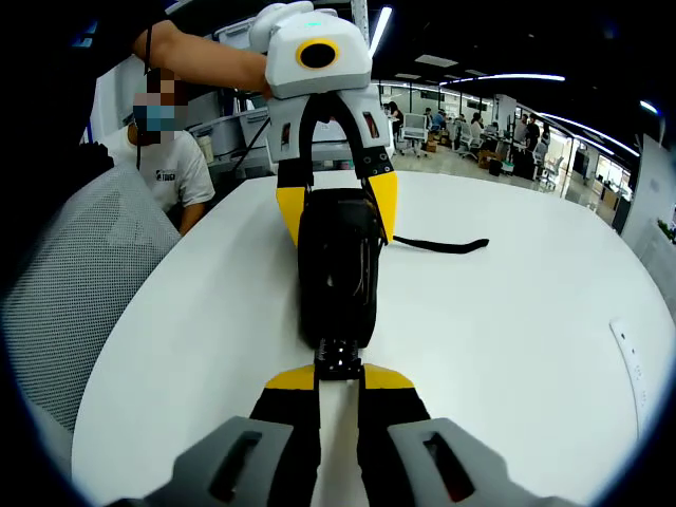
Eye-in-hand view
[INFO] the seated person seen at column 174, row 163 to the point at column 443, row 195 straight line: 934 mm.
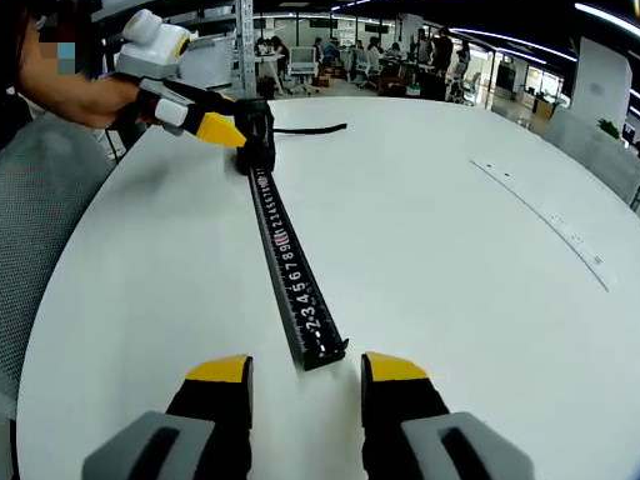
[INFO] the black tape measure seen at column 254, row 135 to the point at column 373, row 191 straight line: 146 mm.
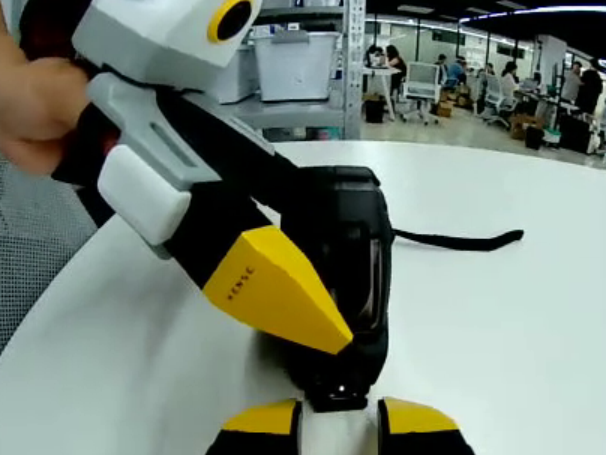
[INFO] the point at column 431, row 284 to the blade hook seen at column 338, row 398 straight line: 107 mm.
